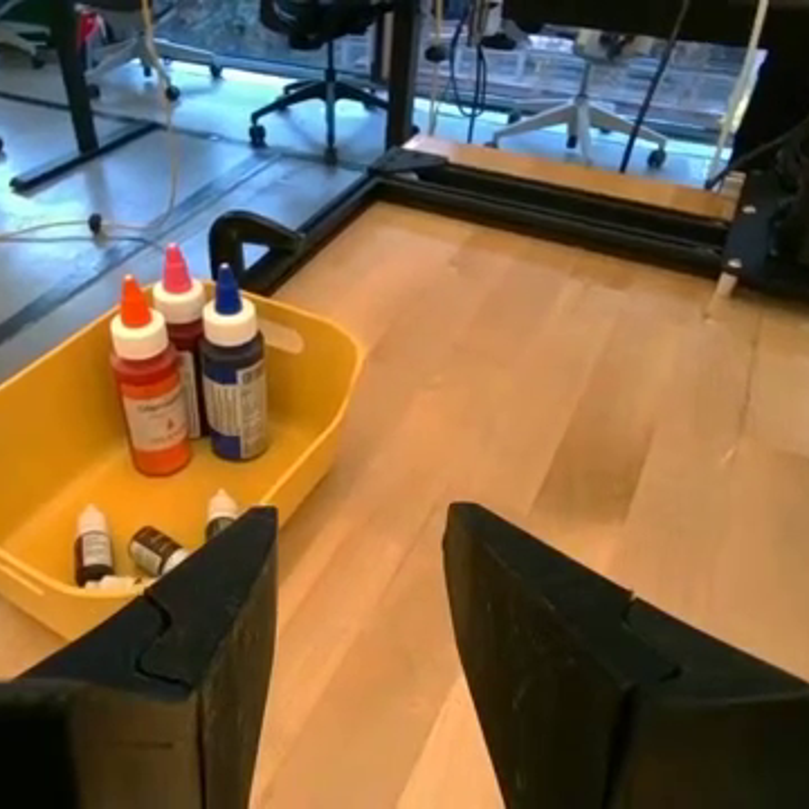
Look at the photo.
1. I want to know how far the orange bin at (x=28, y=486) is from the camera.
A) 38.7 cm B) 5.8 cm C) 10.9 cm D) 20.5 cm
A
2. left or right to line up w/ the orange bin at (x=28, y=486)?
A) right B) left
B
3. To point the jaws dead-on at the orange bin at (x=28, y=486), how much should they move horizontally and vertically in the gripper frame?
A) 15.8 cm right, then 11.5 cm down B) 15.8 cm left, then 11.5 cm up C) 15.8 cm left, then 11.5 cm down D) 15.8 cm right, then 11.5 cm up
C
